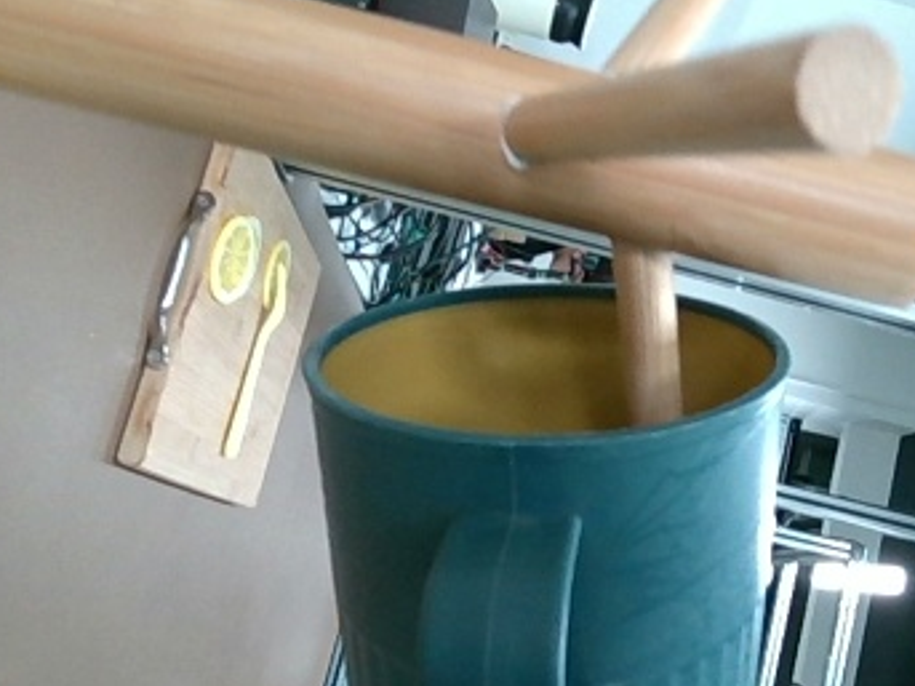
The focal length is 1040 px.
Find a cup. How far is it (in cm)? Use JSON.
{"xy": [548, 561], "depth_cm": 13.2}
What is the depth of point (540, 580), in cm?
12.9
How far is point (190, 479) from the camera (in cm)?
74.0
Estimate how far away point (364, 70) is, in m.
0.147
